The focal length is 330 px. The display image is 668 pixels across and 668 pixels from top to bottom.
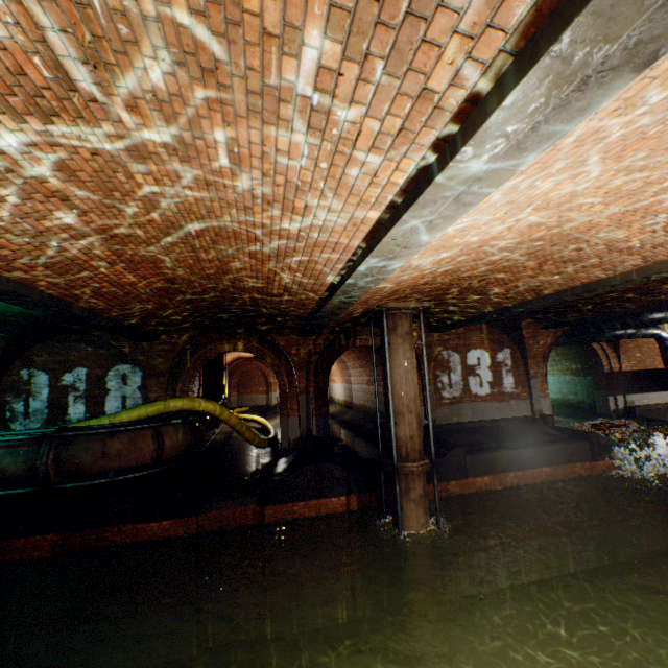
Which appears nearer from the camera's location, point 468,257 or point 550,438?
point 468,257

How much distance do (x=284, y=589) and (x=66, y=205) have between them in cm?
1067

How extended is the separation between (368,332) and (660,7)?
39.5 feet

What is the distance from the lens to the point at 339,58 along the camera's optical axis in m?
1.78

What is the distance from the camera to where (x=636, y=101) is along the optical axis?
213cm

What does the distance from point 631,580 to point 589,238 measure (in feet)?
43.8

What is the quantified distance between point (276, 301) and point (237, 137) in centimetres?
511

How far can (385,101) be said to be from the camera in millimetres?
1995

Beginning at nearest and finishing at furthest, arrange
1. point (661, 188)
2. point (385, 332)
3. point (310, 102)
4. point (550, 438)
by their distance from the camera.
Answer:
point (310, 102) < point (661, 188) < point (385, 332) < point (550, 438)

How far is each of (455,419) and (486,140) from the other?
43.5 feet

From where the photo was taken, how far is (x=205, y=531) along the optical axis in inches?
365

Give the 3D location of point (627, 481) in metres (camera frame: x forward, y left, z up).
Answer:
(12.65, -11.13, -5.59)

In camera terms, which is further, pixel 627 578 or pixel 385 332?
pixel 627 578

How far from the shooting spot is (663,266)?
17.4 ft

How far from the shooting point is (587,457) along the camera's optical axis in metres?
12.1

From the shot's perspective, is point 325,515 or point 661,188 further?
point 325,515

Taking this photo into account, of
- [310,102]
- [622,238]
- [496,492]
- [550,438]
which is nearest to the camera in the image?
[310,102]

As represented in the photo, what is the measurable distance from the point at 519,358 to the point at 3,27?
16.5 metres

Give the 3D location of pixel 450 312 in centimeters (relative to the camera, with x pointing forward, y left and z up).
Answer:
(1008, -351, 65)

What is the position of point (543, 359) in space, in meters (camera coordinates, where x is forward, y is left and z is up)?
(14.83, -9.29, -1.14)

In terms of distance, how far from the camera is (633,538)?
39.9 ft

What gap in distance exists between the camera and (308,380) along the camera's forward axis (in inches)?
489

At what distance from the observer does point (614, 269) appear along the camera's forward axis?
5.83m
